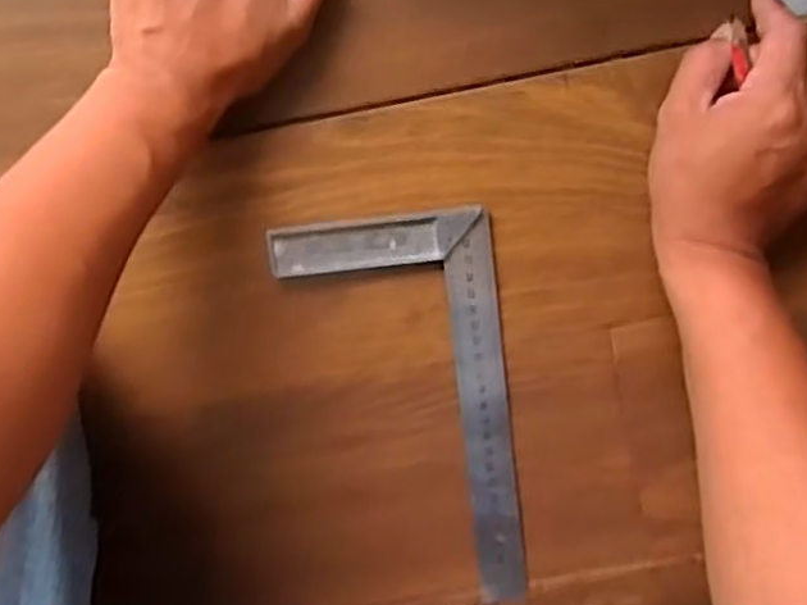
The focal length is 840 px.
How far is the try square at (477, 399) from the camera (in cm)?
50.1
